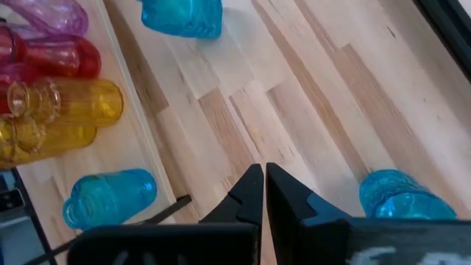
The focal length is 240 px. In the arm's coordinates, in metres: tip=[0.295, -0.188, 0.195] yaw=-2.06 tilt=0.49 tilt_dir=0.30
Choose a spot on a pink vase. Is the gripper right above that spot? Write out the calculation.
Pink vase: at (57, 17)
Where the gripper would land: (307, 145)
Error right in the picture ≈ -0.306 m
Error up in the picture ≈ 0.166 m
Picture right, in the arm's axes = (cos(yaw), sin(yaw)) = (cos(-2.06), sin(-2.06)) = (-0.470, -0.883)
Picture up, in the arm's axes = (-sin(yaw), cos(yaw)) = (0.883, -0.470)
Move = error right × picture right + error up × picture up = -0.306 × (-0.470, -0.883) + 0.166 × (0.883, -0.470) = (0.290, 0.192) m
New position = tip + move = (0.295, -0.188) + (0.290, 0.192) = (0.585, 0.004) m
Length of the move = √(0.290² + 0.192²) = 0.348 m
Lined up (within 0.02 m)? 0.348 ≥ 0.02, so no
